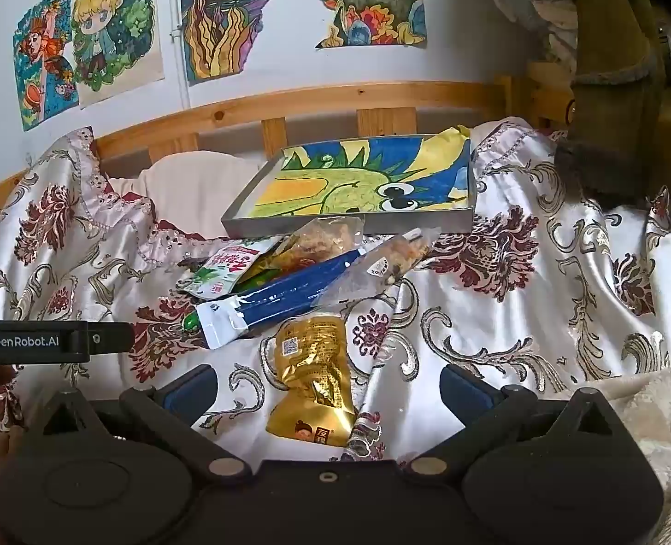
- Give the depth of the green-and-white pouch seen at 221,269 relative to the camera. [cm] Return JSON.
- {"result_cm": 36.9}
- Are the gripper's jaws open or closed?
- The gripper's jaws are open.
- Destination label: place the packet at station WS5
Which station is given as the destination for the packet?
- Station WS5
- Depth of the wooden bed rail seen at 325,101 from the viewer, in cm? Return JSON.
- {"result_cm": 61.1}
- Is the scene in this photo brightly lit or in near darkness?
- Brightly lit
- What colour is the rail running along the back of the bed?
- Light orange-brown
